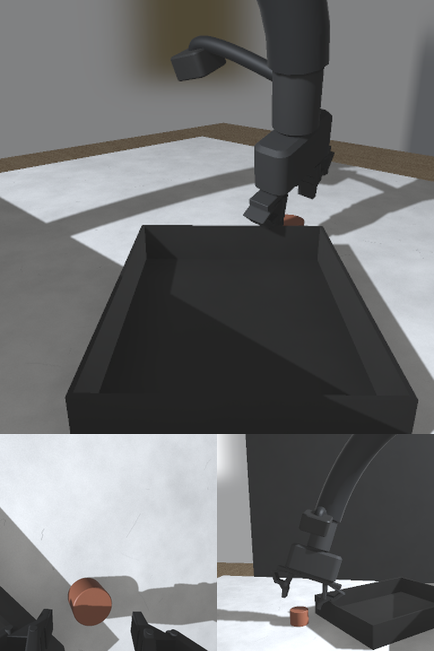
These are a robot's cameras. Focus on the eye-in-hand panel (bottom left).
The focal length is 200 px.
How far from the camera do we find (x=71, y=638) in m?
0.185

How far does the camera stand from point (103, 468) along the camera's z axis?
170 mm

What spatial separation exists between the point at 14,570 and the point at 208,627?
8.99 inches

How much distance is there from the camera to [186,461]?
0.198 m

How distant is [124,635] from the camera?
8.09 inches

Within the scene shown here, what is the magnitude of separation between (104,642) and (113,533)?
10.8cm

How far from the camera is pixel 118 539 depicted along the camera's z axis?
186 mm

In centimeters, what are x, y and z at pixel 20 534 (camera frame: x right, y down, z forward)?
(-7.0, -0.6, 15.4)

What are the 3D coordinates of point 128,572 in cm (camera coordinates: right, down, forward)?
(1.9, 2.9, 19.5)

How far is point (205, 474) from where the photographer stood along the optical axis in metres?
0.209

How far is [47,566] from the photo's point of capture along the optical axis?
166 millimetres

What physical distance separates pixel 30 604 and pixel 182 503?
171 mm

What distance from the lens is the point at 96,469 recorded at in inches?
6.62

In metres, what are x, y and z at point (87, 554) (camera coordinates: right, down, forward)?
(-0.019, 0.010, 0.177)

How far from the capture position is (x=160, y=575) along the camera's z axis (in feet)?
0.687

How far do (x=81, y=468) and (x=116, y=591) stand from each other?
0.379 feet
